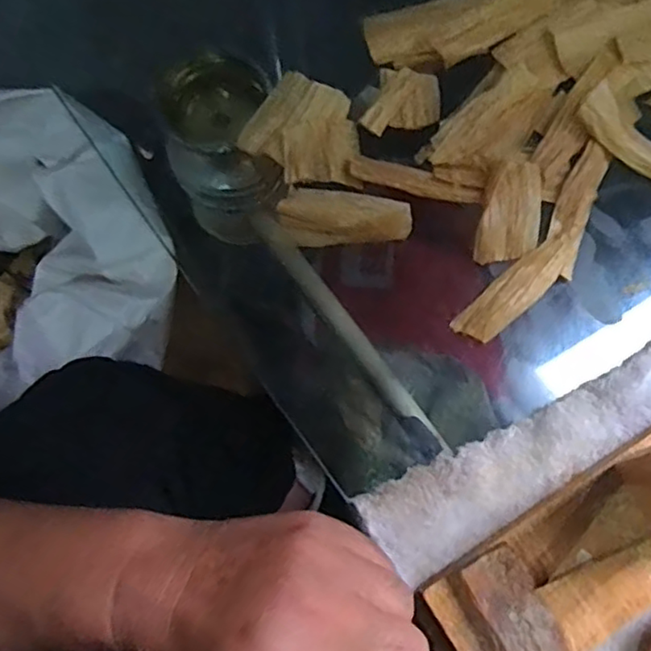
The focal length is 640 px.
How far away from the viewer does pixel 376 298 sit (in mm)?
592

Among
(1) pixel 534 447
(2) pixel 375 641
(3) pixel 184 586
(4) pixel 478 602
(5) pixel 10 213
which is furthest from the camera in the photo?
(5) pixel 10 213

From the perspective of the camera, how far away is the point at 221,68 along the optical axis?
40.3 centimetres

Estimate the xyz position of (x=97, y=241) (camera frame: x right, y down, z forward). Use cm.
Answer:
(-17.4, -6.4, 48.9)

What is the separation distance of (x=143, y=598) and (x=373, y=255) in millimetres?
405

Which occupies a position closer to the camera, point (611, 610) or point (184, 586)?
point (184, 586)

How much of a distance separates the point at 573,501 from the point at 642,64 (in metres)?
0.257

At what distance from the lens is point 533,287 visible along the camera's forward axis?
334 millimetres

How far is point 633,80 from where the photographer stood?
1.225 ft

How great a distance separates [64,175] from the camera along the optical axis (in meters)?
0.484

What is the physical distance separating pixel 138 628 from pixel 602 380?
0.243 meters

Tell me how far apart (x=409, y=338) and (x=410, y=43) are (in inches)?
10.51

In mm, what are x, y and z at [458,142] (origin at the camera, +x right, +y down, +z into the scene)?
(75, -103, 361)

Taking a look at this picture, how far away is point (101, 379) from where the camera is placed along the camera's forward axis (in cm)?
40.3

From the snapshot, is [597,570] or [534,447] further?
[534,447]

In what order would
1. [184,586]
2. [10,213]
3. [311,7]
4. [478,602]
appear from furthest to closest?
1. [311,7]
2. [10,213]
3. [478,602]
4. [184,586]

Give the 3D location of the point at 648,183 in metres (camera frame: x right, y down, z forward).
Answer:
(0.182, -0.080, 0.360)

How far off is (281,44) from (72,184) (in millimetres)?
255

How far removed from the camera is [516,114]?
366mm

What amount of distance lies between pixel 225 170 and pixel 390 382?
178mm

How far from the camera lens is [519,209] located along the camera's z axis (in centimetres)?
34.7

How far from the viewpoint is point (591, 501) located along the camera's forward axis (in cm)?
29.4
